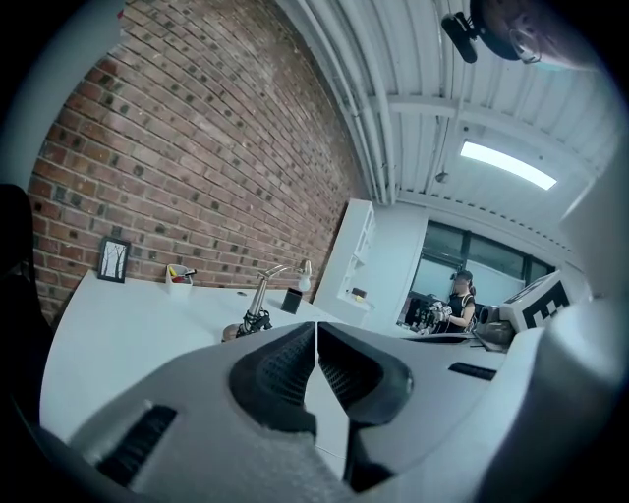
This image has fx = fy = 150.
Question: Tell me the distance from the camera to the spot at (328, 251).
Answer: Depth: 178.6cm.

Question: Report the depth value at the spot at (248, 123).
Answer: Looks like 57.7cm.

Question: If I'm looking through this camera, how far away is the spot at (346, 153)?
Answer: Close to 148.1cm.

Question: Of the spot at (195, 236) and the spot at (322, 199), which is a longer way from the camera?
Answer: The spot at (322, 199), by depth.

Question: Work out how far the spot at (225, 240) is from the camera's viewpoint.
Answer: Approximately 70.5cm.

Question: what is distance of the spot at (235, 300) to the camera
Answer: About 67.5cm.

